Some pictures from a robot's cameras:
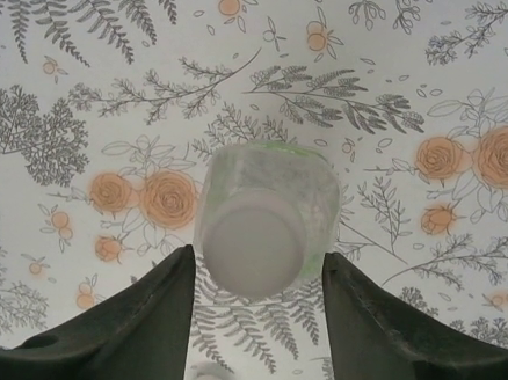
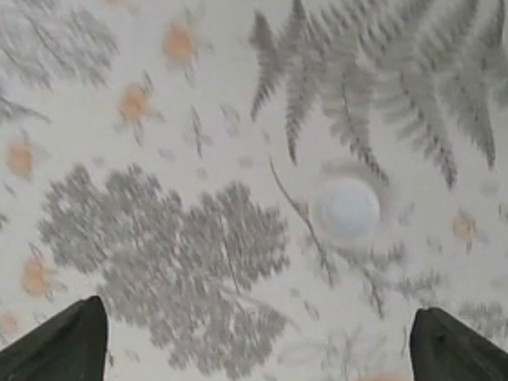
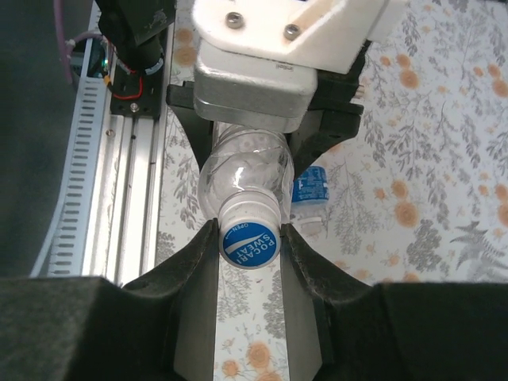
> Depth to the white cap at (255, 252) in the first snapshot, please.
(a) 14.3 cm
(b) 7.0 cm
(a)
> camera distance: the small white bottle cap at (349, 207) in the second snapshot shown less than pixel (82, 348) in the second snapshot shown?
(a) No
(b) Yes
(a)
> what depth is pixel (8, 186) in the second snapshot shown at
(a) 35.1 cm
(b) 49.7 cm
(a)
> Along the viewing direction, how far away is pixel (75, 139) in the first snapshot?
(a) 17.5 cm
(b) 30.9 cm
(b)
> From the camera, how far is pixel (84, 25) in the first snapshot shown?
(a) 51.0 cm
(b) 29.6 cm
(b)
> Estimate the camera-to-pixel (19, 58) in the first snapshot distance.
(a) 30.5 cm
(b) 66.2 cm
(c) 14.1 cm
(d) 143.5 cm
(a)
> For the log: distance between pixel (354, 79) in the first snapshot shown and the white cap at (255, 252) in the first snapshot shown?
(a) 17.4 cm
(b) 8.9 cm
(a)
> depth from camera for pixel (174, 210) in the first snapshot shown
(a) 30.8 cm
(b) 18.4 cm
(a)
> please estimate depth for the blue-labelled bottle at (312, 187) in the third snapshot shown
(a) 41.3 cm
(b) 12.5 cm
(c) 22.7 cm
(a)
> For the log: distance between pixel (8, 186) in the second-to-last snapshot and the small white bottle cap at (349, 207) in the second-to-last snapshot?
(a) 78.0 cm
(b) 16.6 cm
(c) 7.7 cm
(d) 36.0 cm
(b)
